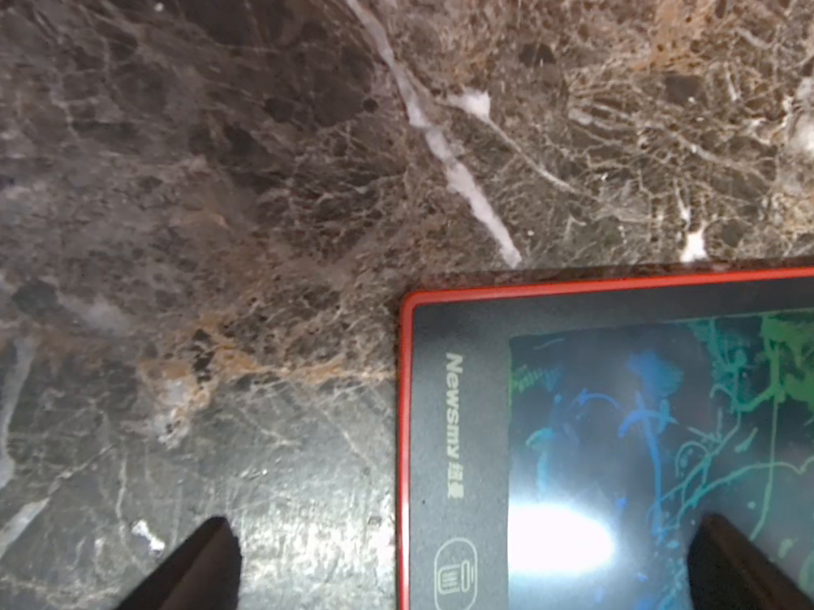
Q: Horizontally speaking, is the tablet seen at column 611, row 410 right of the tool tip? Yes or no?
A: Yes.
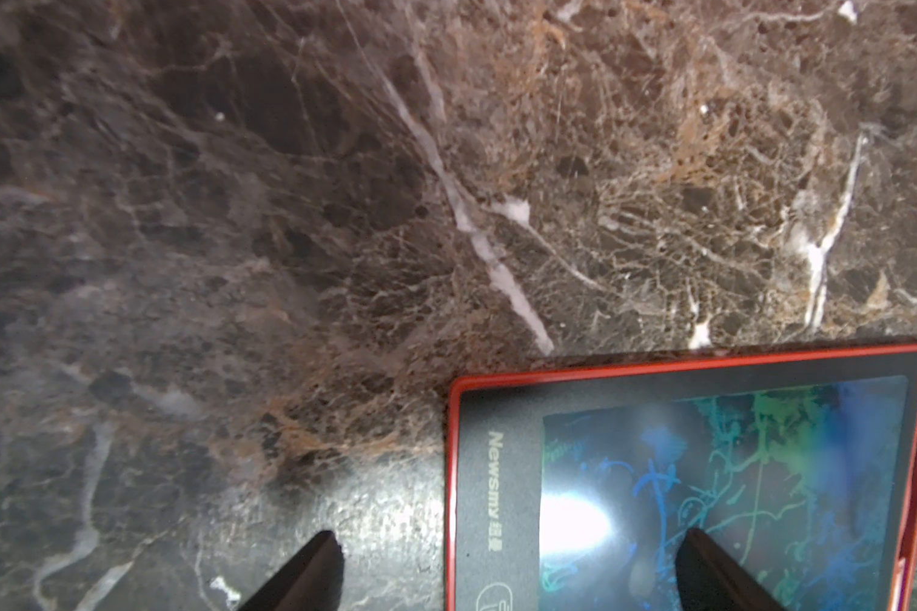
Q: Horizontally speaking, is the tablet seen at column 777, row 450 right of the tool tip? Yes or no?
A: Yes.
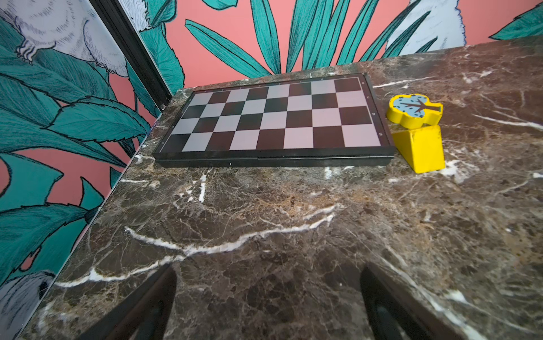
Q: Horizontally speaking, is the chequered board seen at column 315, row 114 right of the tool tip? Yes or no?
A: Yes.
